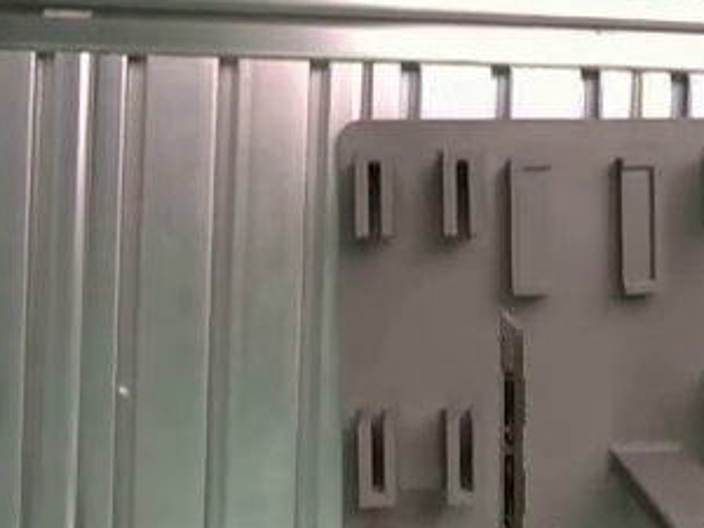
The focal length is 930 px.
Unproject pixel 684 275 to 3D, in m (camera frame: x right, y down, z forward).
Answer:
(0.143, 0.005, 0.389)

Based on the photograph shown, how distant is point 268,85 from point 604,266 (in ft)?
0.537

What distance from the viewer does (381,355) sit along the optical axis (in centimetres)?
40.2

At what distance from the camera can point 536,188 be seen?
0.383 m

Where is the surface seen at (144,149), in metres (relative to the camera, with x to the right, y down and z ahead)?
(-0.088, -0.050, 0.409)

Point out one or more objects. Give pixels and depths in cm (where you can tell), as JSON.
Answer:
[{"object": "ram", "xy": [512, 428]}, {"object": "fixture", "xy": [576, 334], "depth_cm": 39.4}]

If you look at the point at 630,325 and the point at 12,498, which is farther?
the point at 12,498

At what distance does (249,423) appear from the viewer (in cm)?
41.4

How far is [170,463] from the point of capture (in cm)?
41.8

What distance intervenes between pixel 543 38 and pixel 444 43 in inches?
1.69

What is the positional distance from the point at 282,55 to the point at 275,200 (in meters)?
0.063

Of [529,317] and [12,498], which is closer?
[529,317]

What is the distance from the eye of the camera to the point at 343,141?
0.398 metres

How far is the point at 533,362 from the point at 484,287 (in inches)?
1.52

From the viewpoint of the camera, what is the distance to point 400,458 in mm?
404

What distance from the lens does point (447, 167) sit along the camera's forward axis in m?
0.372

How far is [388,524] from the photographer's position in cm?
40.6

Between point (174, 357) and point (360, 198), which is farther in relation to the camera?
point (174, 357)
